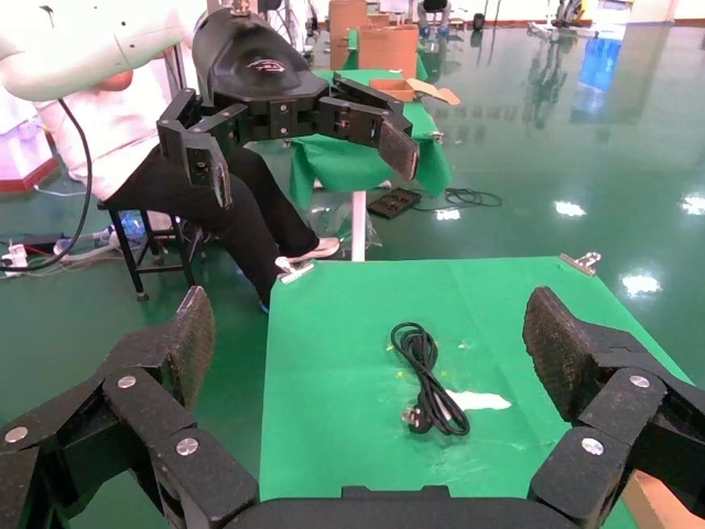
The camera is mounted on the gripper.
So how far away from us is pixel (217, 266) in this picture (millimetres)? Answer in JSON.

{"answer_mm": 2178}

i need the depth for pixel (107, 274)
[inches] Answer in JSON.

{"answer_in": 84}

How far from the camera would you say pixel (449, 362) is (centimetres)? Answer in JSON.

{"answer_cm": 73}

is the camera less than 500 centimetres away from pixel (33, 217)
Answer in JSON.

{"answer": true}

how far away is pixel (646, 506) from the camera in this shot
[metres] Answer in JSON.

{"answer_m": 0.52}

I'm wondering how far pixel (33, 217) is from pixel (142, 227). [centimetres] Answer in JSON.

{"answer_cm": 73}

